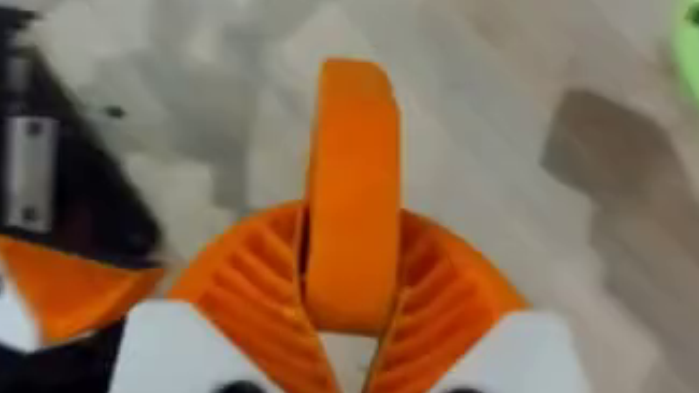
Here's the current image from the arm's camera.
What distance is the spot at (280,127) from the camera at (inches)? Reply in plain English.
In camera coordinates, the spot at (280,127) has a depth of 18.1 inches.

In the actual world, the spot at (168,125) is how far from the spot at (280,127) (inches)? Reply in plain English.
Straight-line distance, the spot at (168,125) to the spot at (280,127): 3.5 inches.

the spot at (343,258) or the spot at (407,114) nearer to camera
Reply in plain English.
Looking at the spot at (343,258) and the spot at (407,114), the camera sits closer to the spot at (343,258).

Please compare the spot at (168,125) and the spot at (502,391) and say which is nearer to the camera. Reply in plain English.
Out of the spot at (168,125) and the spot at (502,391), closest to the camera is the spot at (502,391).

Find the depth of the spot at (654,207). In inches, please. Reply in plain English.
From the lens, the spot at (654,207) is about 14.0 inches away.

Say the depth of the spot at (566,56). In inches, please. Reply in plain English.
From the viewpoint of this photo, the spot at (566,56) is 14.6 inches away.

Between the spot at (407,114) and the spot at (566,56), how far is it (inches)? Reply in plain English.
The distance from the spot at (566,56) to the spot at (407,114) is 3.4 inches.

